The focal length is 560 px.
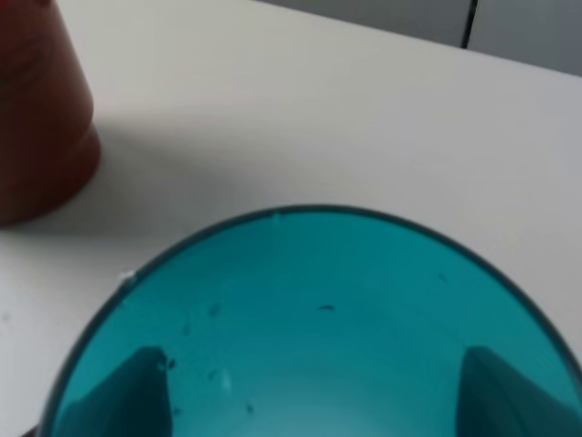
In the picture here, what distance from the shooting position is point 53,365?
0.183 meters

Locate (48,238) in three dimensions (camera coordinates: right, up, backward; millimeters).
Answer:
(-92, -8, -214)

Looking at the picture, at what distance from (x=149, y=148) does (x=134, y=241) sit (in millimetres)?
47

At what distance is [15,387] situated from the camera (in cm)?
18.0

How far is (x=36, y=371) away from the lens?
183 mm

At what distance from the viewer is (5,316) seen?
198 millimetres

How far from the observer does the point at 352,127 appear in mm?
243

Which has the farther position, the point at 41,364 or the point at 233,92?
the point at 233,92

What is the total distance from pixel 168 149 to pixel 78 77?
50 mm

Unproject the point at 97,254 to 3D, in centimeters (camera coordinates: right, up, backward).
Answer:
(-7.2, -1.3, -21.0)

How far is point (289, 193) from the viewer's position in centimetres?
22.0

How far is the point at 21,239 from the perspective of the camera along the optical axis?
0.699ft

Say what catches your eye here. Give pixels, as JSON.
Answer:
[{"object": "red cup", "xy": [36, 127]}, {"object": "teal cup", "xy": [310, 311]}]

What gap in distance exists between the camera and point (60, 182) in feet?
0.691

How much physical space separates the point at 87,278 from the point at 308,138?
0.105 meters

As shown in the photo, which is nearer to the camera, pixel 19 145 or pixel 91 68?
pixel 19 145
